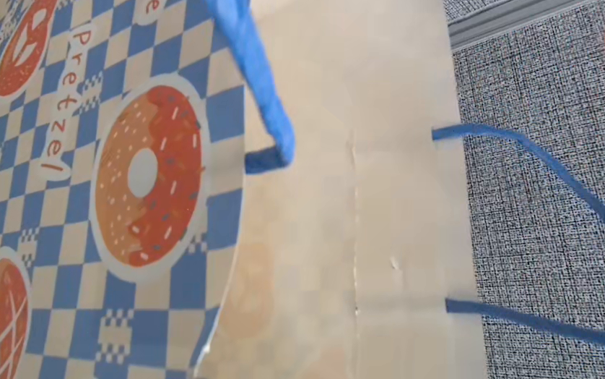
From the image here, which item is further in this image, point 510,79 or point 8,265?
point 510,79

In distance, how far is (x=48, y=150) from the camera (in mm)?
143

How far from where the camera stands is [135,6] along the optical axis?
133mm

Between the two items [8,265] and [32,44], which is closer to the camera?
[8,265]

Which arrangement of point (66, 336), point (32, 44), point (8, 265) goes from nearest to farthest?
1. point (66, 336)
2. point (8, 265)
3. point (32, 44)

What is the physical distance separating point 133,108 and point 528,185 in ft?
2.821

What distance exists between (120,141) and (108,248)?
0.027m

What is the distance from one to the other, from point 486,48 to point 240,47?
968 mm

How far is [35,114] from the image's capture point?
15.8 cm

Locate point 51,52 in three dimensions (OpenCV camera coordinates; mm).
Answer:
(-95, -48, 165)

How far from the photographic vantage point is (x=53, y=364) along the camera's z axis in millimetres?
114

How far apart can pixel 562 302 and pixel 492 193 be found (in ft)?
0.561

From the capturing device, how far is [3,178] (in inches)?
6.27

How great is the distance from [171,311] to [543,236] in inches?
33.88

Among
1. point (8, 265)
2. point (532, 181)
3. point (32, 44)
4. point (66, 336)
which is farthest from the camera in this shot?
point (532, 181)

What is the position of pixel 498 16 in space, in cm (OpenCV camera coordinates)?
(32.3, -28.7, 93.0)

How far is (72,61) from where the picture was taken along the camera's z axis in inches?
5.95

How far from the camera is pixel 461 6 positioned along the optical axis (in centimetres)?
93.3

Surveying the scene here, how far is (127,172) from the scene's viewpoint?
0.114 metres

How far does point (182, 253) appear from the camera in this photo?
0.096m

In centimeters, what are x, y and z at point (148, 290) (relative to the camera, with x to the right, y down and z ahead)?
(-3.2, 2.0, 10.0)

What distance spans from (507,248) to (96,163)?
33.66 inches
